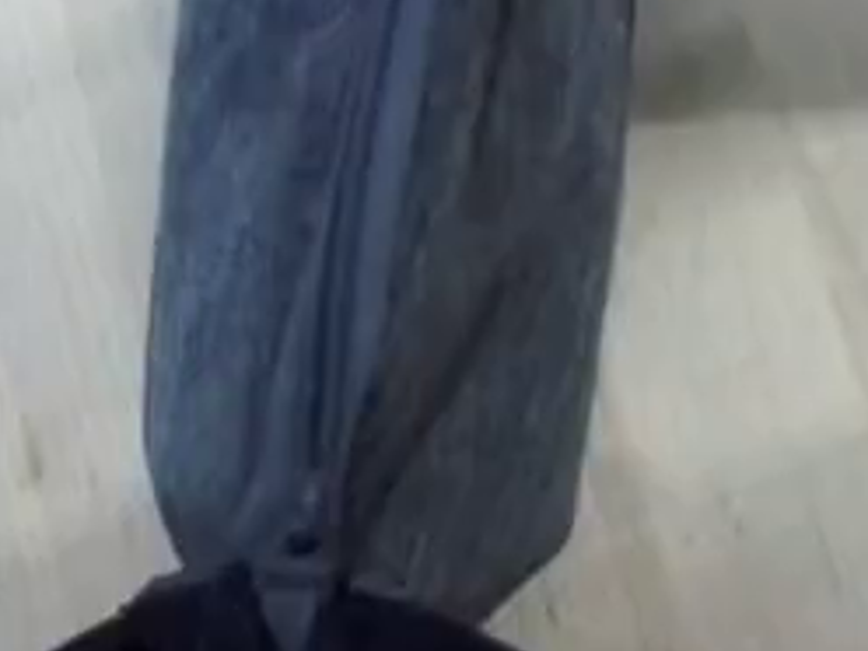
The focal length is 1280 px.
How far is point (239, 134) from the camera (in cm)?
21.9
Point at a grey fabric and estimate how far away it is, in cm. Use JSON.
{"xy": [400, 64], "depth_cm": 19.8}
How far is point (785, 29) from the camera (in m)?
0.26
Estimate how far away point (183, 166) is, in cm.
22.9
